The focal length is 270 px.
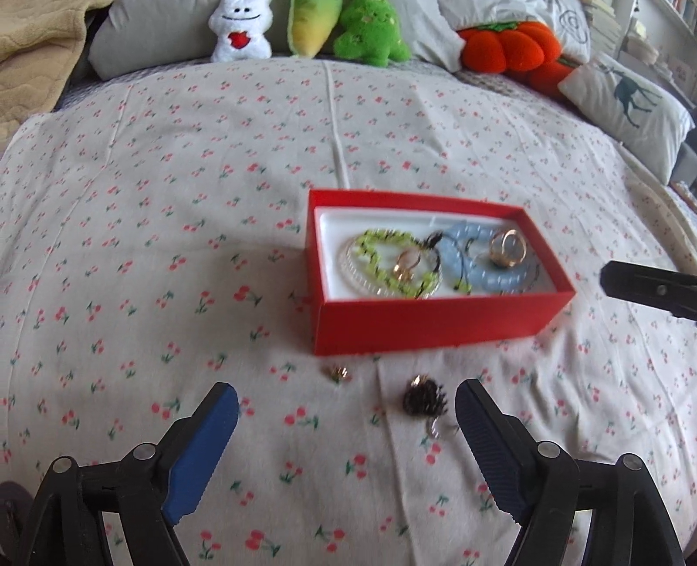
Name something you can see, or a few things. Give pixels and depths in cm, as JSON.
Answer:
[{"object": "dark spiky brooch", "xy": [425, 396], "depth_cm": 17.8}, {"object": "cherry-print bedsheet", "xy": [174, 183], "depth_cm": 26.9}]

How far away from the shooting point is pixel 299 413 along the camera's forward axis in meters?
0.170

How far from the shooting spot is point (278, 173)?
0.289 meters

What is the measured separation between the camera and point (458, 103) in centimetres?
41.5

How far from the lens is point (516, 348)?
0.710ft

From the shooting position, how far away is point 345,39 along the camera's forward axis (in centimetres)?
49.1

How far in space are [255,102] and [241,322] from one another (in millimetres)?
316

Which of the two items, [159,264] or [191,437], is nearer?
[191,437]

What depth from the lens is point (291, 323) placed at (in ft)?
0.663

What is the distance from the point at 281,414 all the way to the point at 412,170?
0.268 meters

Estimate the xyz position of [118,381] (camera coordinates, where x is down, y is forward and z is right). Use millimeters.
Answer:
(57, 158, -146)

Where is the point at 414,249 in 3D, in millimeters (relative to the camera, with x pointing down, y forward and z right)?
(-28, 205, 43)

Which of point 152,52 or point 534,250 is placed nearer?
point 534,250

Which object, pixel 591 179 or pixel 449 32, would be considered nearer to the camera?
pixel 591 179

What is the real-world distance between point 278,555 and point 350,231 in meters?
0.201

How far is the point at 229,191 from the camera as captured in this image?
271mm

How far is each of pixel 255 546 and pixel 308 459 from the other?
0.195 ft

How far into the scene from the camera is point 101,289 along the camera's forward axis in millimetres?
193
